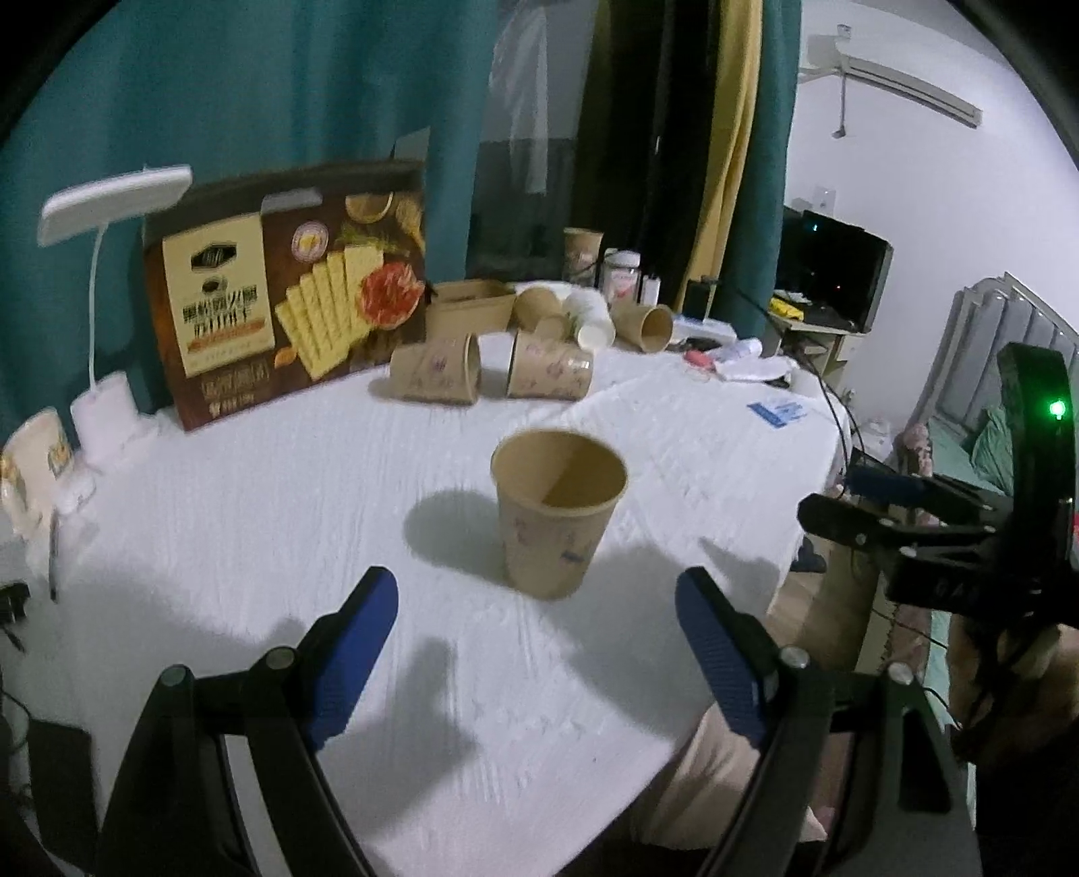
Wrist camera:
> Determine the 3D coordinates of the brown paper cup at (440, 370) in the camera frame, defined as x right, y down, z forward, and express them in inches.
(-3.6, -3.4, 15.3)
